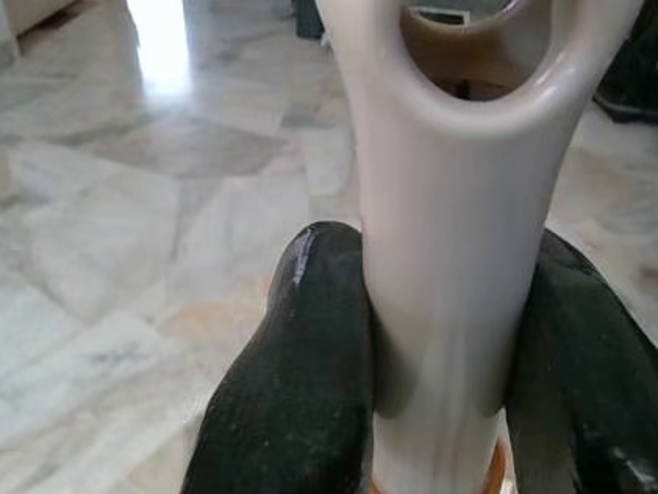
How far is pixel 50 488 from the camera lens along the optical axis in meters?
0.97

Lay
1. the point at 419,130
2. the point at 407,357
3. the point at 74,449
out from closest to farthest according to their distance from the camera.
the point at 419,130 → the point at 407,357 → the point at 74,449

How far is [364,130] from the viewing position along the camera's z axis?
0.211 ft

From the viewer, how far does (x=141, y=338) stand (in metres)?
1.19

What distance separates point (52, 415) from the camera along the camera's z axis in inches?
41.95

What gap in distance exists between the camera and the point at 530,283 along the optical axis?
78 mm

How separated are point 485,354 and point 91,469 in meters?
1.03

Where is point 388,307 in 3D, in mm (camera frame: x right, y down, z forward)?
(7, 7, 75)

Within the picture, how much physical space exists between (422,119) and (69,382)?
3.833ft

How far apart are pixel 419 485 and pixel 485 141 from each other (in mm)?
62

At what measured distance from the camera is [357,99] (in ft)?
0.21

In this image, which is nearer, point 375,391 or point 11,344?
point 375,391

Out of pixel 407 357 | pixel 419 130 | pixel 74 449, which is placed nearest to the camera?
pixel 419 130

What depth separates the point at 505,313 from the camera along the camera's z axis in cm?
7.4

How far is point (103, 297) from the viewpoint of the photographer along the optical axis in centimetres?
128.0

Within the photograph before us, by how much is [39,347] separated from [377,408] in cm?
121.4

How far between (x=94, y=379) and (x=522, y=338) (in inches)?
44.84

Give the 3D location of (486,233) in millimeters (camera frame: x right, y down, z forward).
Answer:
(16, -1, 65)

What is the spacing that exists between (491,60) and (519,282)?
25 millimetres

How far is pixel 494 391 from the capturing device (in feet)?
0.28

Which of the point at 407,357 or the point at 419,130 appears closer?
the point at 419,130

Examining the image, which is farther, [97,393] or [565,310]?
[97,393]

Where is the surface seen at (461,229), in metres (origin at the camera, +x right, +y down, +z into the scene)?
(0.014, -0.002, 0.065)
